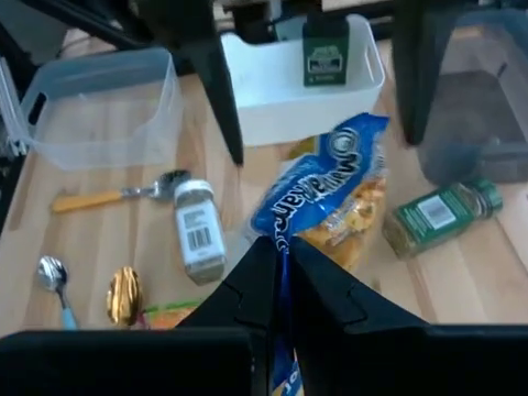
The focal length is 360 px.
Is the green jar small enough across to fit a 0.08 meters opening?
yes
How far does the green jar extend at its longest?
0.116 meters end to end.
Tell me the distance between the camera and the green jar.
0.339 meters from the camera.
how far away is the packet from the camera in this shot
Roughly 0.097 meters from the viewpoint.
